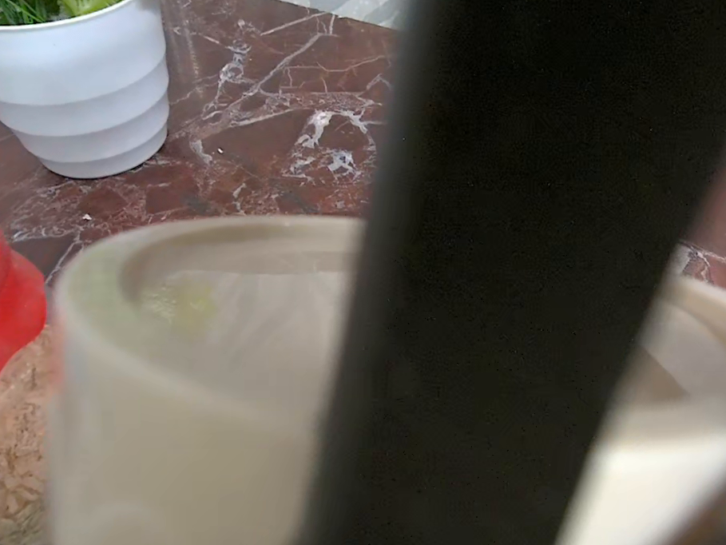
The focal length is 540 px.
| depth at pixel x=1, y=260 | 0.189 m. |
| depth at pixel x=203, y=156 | 0.428 m. |
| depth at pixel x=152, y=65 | 0.376 m. |
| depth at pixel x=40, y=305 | 0.203 m. |
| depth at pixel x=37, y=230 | 0.379 m. |
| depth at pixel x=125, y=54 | 0.349 m. |
